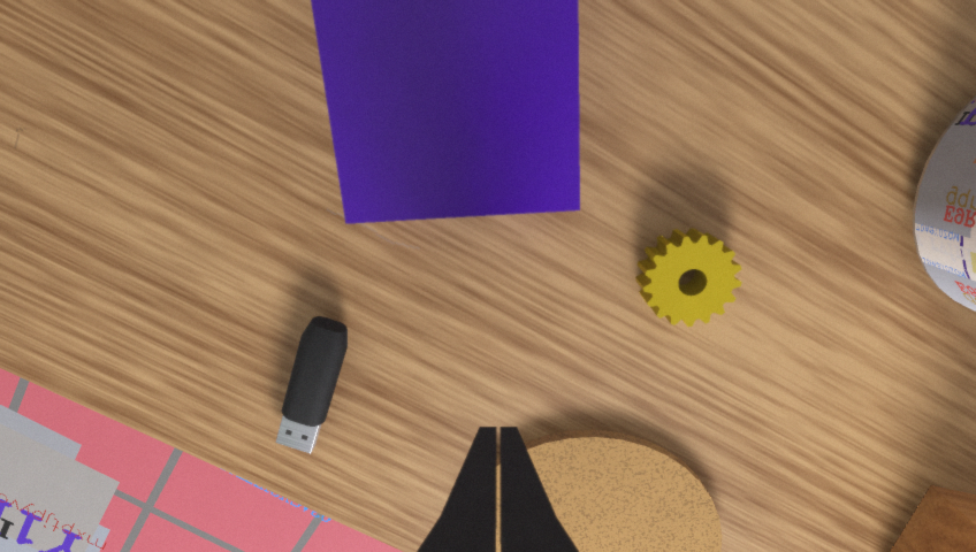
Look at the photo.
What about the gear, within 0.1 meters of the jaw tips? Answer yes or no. Yes.
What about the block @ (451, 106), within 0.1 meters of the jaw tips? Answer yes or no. Yes.
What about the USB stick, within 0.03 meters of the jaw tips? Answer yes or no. No.
